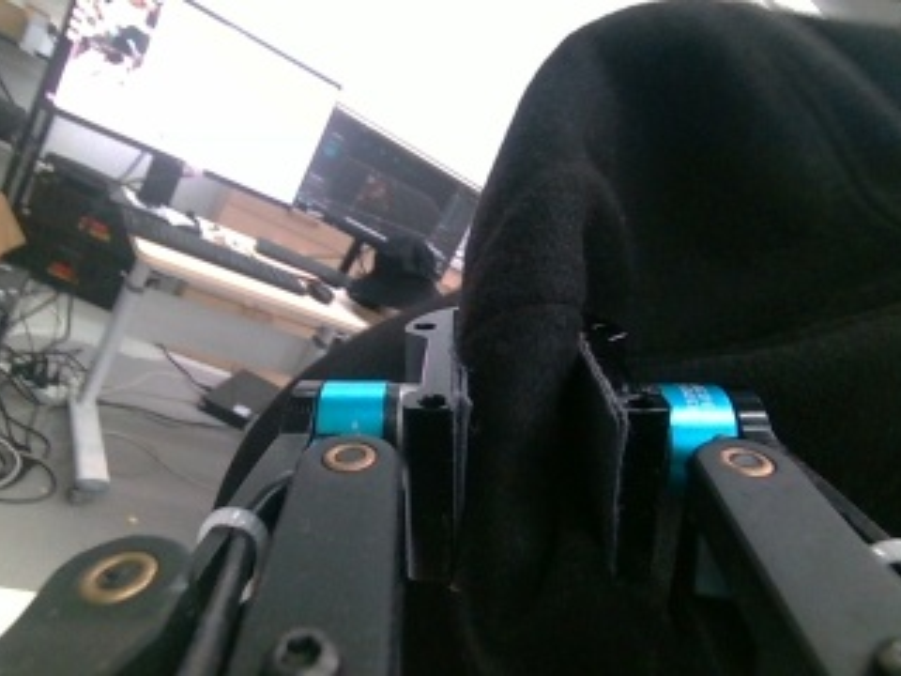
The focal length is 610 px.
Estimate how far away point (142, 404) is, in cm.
201.6
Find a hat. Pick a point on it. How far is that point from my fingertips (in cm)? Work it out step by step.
Where the fingertips would meet: at (502, 378), depth ≈ 11.4 cm
Hat: at (398, 285), depth ≈ 164.5 cm
Ahead = object depth − fingertip depth = 164.5 − 11.4 = 153.1 cm
Right of the fingertips ≈ -15.0 cm
Down from the fingertips ≈ -14.7 cm
Total distance = √(ahead² + right² + down²) = √(153.1² + (-15.0)² + (-14.7)²) = 154.5 cm
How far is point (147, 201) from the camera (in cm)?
158.0
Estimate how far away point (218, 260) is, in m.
1.425
